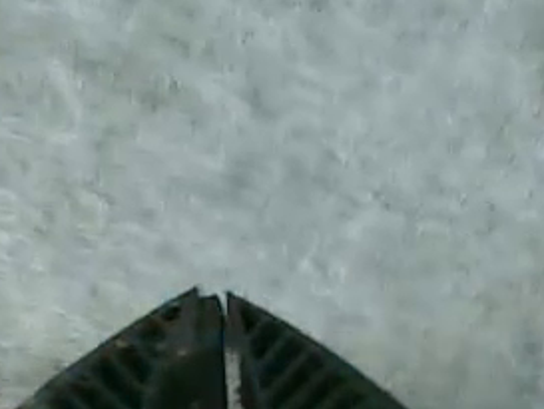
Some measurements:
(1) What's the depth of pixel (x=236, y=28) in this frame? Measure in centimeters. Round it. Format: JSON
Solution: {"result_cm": 22}
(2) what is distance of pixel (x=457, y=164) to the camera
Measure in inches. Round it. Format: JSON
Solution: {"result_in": 9}
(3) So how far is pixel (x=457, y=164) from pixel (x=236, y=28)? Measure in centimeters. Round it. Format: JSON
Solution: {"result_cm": 7}
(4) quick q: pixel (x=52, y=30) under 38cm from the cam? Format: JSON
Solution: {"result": true}
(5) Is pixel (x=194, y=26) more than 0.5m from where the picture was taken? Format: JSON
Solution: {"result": false}
